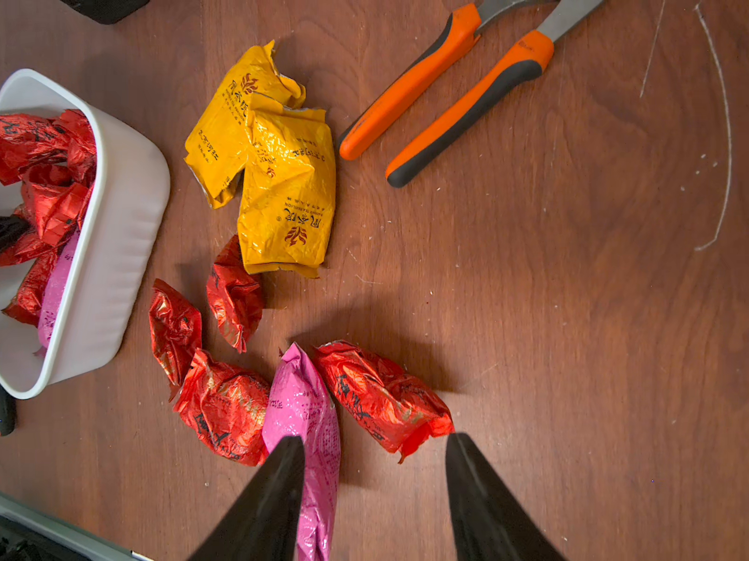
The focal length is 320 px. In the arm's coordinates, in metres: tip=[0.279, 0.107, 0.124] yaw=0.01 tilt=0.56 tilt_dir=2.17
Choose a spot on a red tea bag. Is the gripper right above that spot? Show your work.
Red tea bag: at (393, 404)
Spot straight below the gripper: (439, 360)
Error right in the picture ≈ -0.020 m
Error up in the picture ≈ -0.017 m
Picture right, in the arm's axes = (cos(yaw), sin(yaw)) = (cos(0.01), sin(0.01)) = (1.000, 0.010)
Picture up, in the arm's axes = (-sin(yaw), cos(yaw)) = (-0.010, 1.000)
Move = error right × picture right + error up × picture up = -0.020 × (1.000, 0.010) + (-0.017) × (-0.010, 1.000) = (-0.020, -0.017) m
Goal = tip + move = (0.279, 0.107) + (-0.020, -0.017) = (0.259, 0.090) m
Distance to move = √((-0.020)² + (-0.017)²) = 0.026 m
Lined up (within 0.02 m)? 0.026 ≥ 0.02, so no
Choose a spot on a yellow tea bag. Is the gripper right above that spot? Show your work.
Yellow tea bag: at (287, 209)
Spot straight below the gripper: (439, 360)
Error right in the picture ≈ -0.085 m
Error up in the picture ≈ 0.088 m
Picture right, in the arm's axes = (cos(yaw), sin(yaw)) = (cos(0.01), sin(0.01)) = (1.000, 0.010)
Picture up, in the arm's axes = (-sin(yaw), cos(yaw)) = (-0.010, 1.000)
Move = error right × picture right + error up × picture up = -0.085 × (1.000, 0.010) + 0.088 × (-0.010, 1.000) = (-0.086, 0.087) m
Goal = tip + move = (0.279, 0.107) + (-0.086, 0.087) = (0.193, 0.194) m
Distance to move = √((-0.086)² + 0.087²) = 0.122 m
Lined up (within 0.02 m)? 0.122 ≥ 0.02, so no
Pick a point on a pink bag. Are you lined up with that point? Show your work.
Pink bag: at (299, 407)
Spot straight below the gripper: (439, 360)
Error right in the picture ≈ -0.077 m
Error up in the picture ≈ -0.024 m
Picture right, in the arm's axes = (cos(yaw), sin(yaw)) = (cos(0.01), sin(0.01)) = (1.000, 0.010)
Picture up, in the arm's axes = (-sin(yaw), cos(yaw)) = (-0.010, 1.000)
Move = error right × picture right + error up × picture up = -0.077 × (1.000, 0.010) + (-0.024) × (-0.010, 1.000) = (-0.077, -0.025) m
Goal = tip + move = (0.279, 0.107) + (-0.077, -0.025) = (0.202, 0.082) m
Distance to move = √((-0.077)² + (-0.025)²) = 0.081 m
Lined up (within 0.02 m)? 0.081 ≥ 0.02, so no
